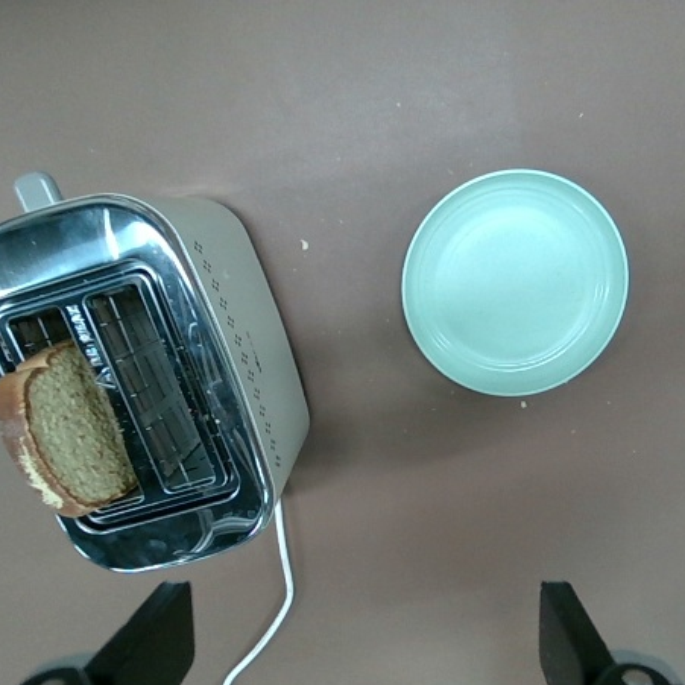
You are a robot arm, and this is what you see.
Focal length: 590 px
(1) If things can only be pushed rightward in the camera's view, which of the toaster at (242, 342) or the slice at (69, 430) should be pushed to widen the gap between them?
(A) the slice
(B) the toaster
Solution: B
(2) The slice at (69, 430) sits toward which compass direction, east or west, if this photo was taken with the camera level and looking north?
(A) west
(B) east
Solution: A
